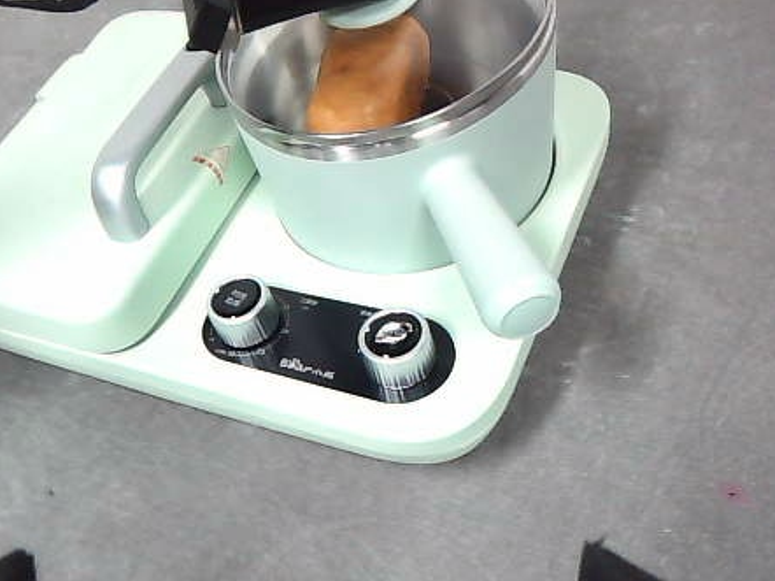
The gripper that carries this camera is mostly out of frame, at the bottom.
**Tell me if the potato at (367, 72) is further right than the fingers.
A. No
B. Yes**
B

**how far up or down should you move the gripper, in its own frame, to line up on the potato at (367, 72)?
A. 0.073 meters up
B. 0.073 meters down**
A

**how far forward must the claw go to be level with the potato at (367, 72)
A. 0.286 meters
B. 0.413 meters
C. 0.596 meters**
A

